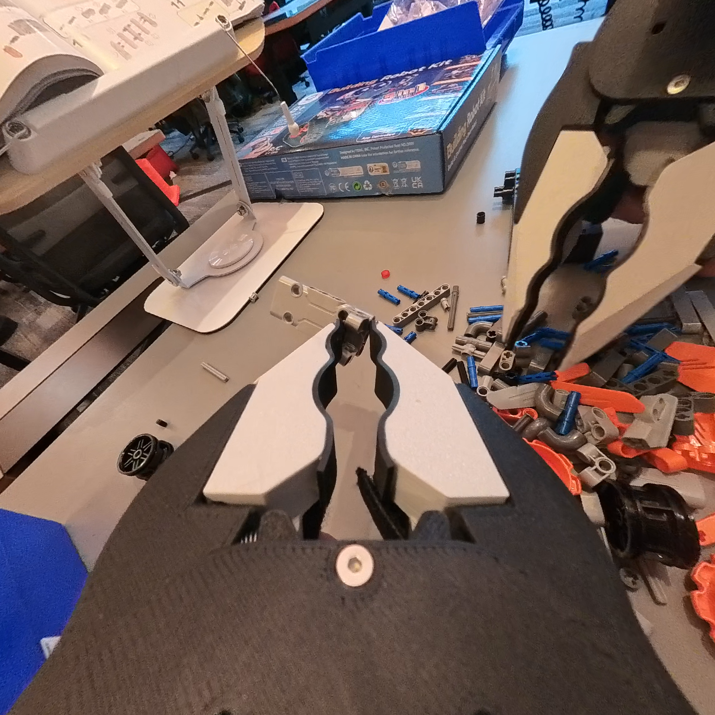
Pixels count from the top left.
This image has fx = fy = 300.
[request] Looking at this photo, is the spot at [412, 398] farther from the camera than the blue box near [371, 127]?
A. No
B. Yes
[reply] A. No
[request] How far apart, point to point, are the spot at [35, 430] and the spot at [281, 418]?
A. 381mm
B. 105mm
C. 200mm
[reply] A. 381mm
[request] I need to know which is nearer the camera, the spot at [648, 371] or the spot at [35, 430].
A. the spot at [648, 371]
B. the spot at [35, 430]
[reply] A. the spot at [648, 371]
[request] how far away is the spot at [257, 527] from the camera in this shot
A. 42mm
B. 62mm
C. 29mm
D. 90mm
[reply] B. 62mm
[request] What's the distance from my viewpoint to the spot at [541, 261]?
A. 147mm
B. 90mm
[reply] A. 147mm
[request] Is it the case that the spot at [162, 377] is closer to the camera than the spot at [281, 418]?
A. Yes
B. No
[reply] B. No
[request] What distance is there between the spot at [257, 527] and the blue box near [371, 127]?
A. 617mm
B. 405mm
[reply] B. 405mm
